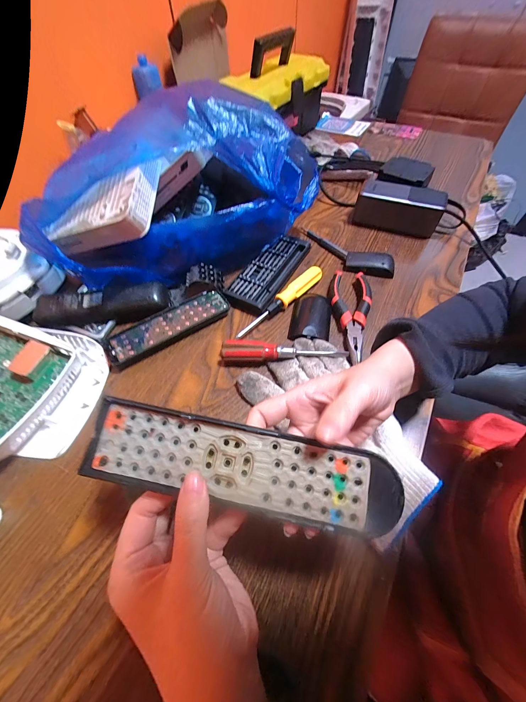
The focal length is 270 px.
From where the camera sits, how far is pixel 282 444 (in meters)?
0.171

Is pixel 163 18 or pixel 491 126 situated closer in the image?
pixel 163 18

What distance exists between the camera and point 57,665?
7.31 inches

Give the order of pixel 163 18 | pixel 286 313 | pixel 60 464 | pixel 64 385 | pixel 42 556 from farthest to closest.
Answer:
pixel 163 18, pixel 286 313, pixel 64 385, pixel 60 464, pixel 42 556

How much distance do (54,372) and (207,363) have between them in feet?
0.533

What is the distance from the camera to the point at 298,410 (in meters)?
0.203

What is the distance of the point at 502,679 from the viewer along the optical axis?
0.208m

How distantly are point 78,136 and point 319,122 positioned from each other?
0.526m

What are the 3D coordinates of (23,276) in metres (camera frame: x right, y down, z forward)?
(-0.296, -0.092, 0.336)

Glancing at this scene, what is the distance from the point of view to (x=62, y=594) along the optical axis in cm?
20.7

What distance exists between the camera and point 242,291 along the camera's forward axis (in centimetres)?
36.5

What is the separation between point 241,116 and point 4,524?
1.646 ft

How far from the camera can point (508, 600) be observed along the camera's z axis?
204mm

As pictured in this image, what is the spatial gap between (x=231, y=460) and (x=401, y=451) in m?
0.165

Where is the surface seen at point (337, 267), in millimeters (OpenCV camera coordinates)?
(110, -124, 406)

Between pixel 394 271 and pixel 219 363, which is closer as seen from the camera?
pixel 219 363

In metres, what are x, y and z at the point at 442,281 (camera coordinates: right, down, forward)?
(0.252, -0.098, 0.383)

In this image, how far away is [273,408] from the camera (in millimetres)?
204

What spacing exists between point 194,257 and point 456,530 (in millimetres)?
490

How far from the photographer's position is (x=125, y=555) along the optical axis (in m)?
0.153

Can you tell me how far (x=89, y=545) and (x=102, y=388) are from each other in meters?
0.146

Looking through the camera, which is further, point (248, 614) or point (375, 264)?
point (375, 264)

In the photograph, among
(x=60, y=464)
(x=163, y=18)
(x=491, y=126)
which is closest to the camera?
(x=60, y=464)
